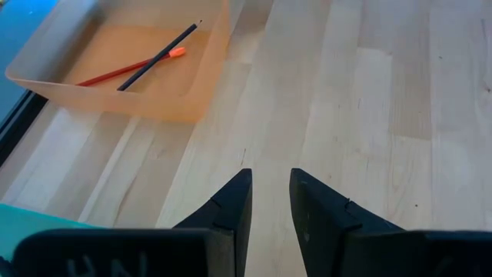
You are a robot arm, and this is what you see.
Is the slim dark stick at (154, 61) lost if only the left half of the frame is kept?
Answer: No.
From the viewpoint of someone looking back toward the camera, is the slim dark stick at (154, 61) on their left or right?
Answer: Right.
